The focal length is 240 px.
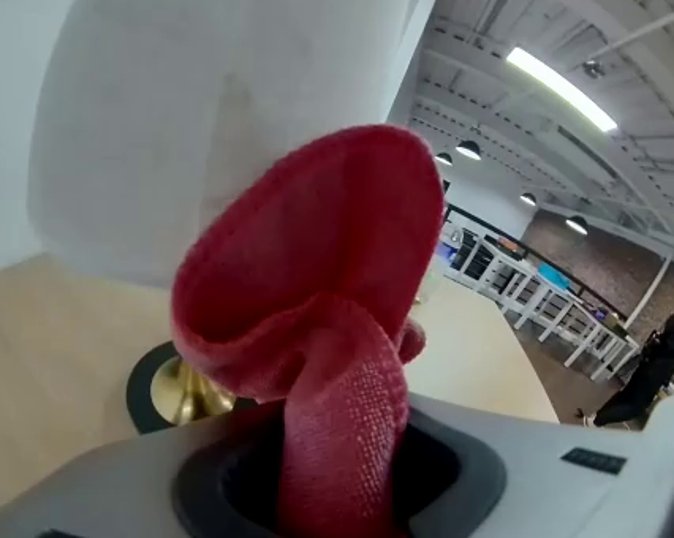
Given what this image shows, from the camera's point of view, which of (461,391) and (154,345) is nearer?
(154,345)

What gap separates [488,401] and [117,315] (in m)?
0.591

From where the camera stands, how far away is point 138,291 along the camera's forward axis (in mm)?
281

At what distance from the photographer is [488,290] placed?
3.626m

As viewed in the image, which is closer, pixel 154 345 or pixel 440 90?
pixel 154 345

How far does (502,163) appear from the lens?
173.56 inches

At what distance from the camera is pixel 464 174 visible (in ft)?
15.701

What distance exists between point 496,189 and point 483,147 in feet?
3.128

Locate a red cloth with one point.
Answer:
(331,266)

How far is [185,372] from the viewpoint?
0.173 metres

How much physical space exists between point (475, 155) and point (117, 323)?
543.7cm

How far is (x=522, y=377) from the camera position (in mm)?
453

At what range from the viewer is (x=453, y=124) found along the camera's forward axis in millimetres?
4495

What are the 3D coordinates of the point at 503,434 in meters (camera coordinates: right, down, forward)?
(0.051, 0.050, 0.055)

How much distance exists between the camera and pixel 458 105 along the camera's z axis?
391.0 cm

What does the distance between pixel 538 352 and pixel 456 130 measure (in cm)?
459.8

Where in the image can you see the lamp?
[219, 30]

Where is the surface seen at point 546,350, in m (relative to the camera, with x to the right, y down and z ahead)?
(3.018, 1.160, 2.688)

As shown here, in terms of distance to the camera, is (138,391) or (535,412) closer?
(138,391)
